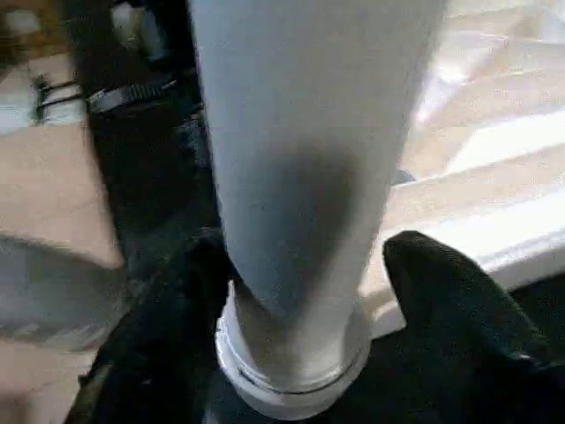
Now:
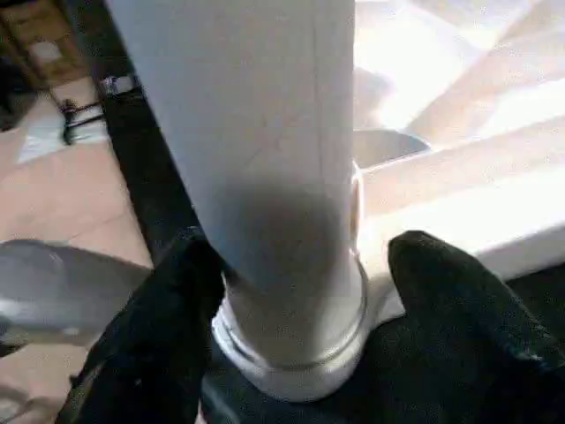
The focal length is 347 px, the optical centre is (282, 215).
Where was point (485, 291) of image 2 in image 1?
on the gripper
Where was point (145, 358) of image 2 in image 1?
on the gripper
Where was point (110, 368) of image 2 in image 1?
on the gripper
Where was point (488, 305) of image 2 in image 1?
on the gripper
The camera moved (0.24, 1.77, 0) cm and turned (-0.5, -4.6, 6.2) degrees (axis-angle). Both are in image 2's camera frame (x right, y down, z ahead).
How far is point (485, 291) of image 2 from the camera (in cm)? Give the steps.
Same point in image 1: it moves with the camera, so can't triangulate
Depth by eye ≈ 7.0 cm
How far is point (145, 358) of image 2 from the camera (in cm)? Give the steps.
Same point in image 1: it moves with the camera, so can't triangulate
Depth by eye ≈ 6.2 cm
